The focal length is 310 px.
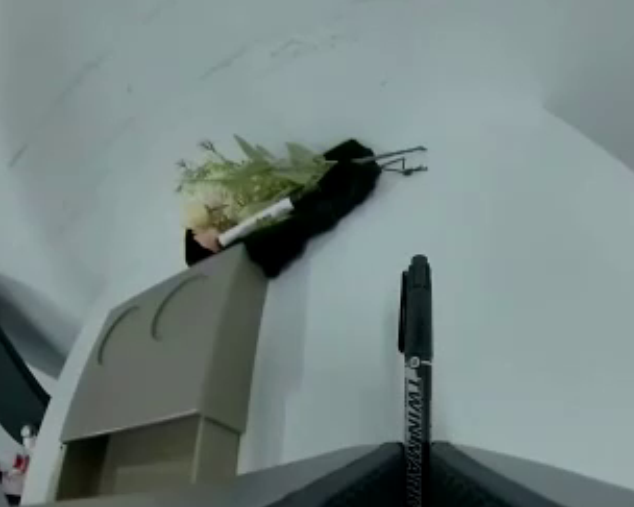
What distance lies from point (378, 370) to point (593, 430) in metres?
0.148

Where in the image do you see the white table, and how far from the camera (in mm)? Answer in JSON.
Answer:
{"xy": [582, 324], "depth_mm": 153}

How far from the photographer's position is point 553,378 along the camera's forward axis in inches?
5.61

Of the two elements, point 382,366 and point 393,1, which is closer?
point 382,366

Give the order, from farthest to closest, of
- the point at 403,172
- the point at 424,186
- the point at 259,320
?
the point at 403,172, the point at 424,186, the point at 259,320

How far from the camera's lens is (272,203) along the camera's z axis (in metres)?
0.406

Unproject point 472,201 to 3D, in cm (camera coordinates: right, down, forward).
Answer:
(15.6, -5.8, 29.5)

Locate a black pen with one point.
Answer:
(413,382)

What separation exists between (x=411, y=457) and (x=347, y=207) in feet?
1.044

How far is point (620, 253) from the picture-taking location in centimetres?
16.8

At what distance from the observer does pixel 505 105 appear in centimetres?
39.1

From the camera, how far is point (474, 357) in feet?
0.597

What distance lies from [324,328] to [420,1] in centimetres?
40.7

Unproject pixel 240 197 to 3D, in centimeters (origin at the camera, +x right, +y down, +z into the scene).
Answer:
(-9.7, -7.1, 41.3)

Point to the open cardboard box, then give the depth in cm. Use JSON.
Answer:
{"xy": [155, 361], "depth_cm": 28.3}

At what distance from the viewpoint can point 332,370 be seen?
23.6 cm

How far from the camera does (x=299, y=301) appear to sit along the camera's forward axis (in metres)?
0.314

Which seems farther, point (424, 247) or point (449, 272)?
point (424, 247)

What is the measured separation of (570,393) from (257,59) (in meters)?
0.499

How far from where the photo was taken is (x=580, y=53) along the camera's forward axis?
12.34 inches
